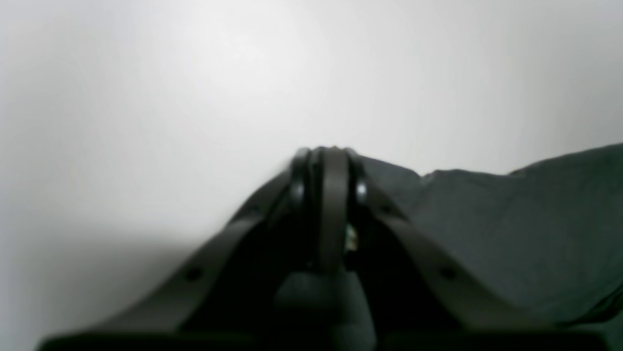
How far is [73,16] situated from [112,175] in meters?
0.053

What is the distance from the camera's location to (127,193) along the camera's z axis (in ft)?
0.354

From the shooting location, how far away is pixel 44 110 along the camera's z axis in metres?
0.099

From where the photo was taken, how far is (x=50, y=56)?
0.098m

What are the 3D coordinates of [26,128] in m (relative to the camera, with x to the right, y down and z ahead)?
(-0.093, -0.015, 0.098)

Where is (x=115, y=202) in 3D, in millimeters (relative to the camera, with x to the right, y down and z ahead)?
(-70, 10, 107)

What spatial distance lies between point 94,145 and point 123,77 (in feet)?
0.084

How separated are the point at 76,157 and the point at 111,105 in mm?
21

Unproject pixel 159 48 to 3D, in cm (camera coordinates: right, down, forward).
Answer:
(-5.3, -4.4, 10.4)

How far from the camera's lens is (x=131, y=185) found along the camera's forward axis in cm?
10.8

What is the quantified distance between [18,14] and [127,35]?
0.031 m

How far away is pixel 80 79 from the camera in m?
0.100

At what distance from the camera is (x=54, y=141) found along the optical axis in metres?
0.101

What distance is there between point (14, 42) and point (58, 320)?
9.6 cm

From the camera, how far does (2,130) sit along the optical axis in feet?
0.318

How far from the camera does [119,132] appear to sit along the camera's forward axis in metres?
0.105

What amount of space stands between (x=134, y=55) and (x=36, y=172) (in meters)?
0.051

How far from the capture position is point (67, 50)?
98 millimetres
